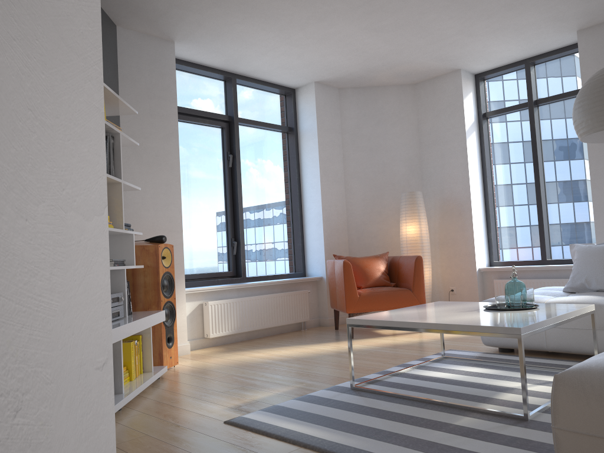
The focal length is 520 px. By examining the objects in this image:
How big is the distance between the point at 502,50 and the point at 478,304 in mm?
3428

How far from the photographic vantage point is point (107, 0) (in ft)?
13.8

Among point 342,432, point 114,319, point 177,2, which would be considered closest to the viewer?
point 342,432

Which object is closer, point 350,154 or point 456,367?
point 456,367

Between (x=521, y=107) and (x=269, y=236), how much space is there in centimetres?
336

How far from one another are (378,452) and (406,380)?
1256 millimetres

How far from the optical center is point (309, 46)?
17.6 ft

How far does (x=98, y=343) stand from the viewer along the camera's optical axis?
0.37 meters

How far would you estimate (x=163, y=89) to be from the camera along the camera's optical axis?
496 centimetres

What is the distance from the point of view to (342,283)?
5293 mm

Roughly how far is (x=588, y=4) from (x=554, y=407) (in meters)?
4.43

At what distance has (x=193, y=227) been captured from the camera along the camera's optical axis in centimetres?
561

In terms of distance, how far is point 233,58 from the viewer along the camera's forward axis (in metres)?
5.58

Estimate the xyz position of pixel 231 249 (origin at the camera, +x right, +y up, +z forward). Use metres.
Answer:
(-0.79, -0.25, 5.87)

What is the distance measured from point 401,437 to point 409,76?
5082mm

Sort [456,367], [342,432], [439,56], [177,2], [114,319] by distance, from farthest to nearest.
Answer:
1. [439,56]
2. [177,2]
3. [456,367]
4. [114,319]
5. [342,432]

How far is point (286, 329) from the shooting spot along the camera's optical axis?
5.97 meters

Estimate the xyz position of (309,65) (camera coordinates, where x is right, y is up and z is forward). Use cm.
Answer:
(9, 182, 591)

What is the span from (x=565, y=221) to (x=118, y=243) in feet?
15.7

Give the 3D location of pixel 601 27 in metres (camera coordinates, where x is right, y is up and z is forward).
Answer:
(2.98, 1.98, 5.22)

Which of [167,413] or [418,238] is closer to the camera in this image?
[167,413]

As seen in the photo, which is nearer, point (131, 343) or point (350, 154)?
point (131, 343)

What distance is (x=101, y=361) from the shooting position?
37 cm
